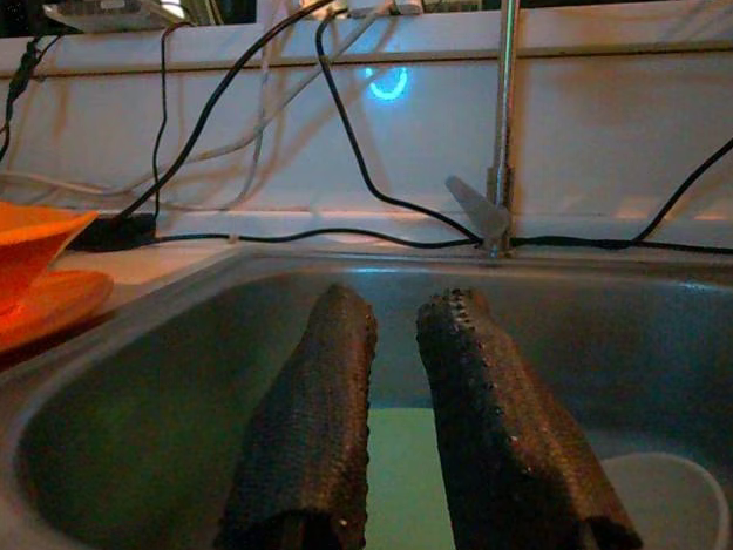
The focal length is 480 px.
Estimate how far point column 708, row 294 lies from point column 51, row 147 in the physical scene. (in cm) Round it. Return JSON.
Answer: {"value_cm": 74}
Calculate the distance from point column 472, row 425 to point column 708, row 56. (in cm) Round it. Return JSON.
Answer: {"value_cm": 53}
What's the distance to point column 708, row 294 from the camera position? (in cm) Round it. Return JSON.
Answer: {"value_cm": 39}
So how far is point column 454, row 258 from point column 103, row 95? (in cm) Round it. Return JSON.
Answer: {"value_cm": 46}
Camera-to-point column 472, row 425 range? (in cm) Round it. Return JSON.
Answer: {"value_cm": 7}
